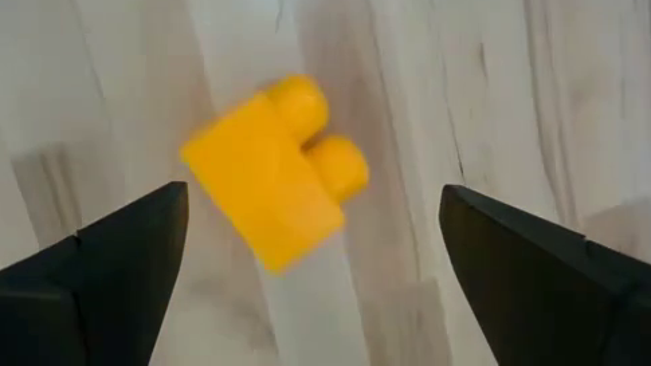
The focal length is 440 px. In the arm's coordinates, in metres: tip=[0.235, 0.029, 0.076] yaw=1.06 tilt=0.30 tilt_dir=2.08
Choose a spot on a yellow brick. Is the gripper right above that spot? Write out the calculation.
Yellow brick: at (273, 181)
Where the gripper would land: (278, 160)
Offset right in the picture: about -0.002 m
Offset up in the picture: about -0.008 m
Picture right, in the arm's axes = (cos(yaw), sin(yaw)) = (cos(1.06), sin(1.06)) = (0.489, 0.872)
Picture up, in the arm's axes = (-sin(yaw), cos(yaw)) = (-0.872, 0.489)
Move = offset right * picture right + offset up * picture up = -0.002 * (0.489, 0.872) + (-0.008) * (-0.872, 0.489) = (0.006, -0.006) m
Goal = tip + move = (0.235, 0.029) + (0.006, -0.006) = (0.241, 0.023) m
Distance to move = sqrt(0.006^2 + (-0.006)^2) = 0.008 m
Lined up (within 0.02 m)? 0.008 < 0.02, so yes
